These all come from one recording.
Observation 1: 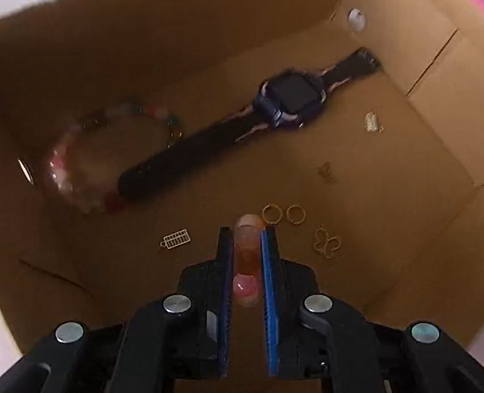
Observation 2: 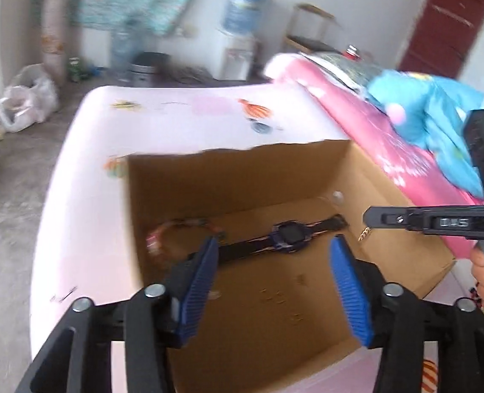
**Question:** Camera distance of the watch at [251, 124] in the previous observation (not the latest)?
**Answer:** 22.6 cm

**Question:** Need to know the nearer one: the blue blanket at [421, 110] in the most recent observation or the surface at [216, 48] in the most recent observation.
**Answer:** The blue blanket at [421, 110] in the most recent observation

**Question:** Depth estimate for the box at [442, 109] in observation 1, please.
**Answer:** 24.5 cm

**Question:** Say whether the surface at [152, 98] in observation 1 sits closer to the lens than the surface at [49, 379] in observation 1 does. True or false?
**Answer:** False

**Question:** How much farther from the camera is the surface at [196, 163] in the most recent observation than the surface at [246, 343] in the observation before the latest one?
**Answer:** 8.3 cm

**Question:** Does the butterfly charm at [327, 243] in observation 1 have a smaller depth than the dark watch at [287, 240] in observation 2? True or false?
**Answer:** True

